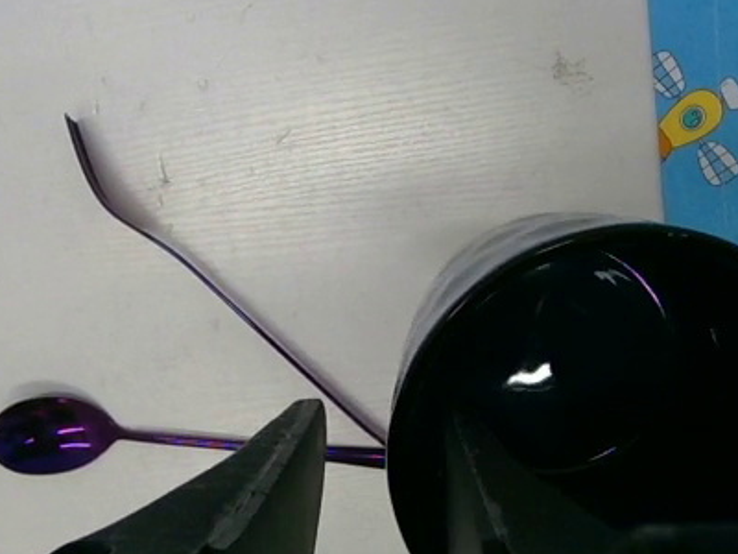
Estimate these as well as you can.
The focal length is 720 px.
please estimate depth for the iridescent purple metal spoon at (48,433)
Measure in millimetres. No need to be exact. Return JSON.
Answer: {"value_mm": 339}
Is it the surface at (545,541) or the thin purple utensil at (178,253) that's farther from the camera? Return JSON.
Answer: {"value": "thin purple utensil at (178,253)"}
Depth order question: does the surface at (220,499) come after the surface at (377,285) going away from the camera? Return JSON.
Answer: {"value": false}
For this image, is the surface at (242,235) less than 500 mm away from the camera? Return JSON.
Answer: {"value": true}
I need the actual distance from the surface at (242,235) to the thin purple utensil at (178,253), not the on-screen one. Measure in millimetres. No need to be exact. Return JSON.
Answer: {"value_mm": 32}
